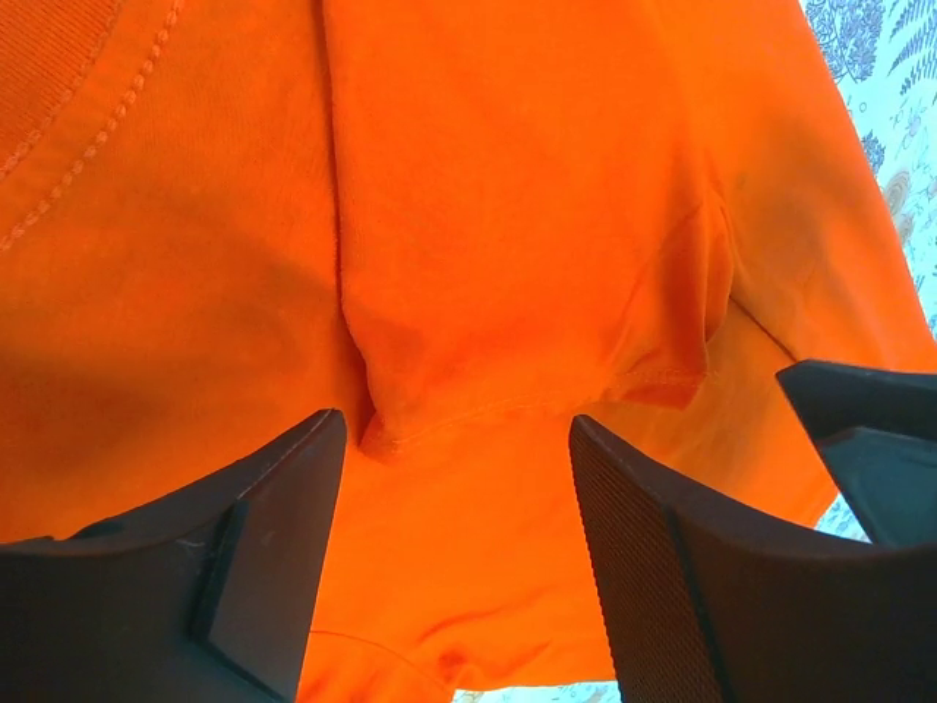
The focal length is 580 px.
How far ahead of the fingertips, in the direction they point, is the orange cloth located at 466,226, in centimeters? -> 6 centimeters ahead.
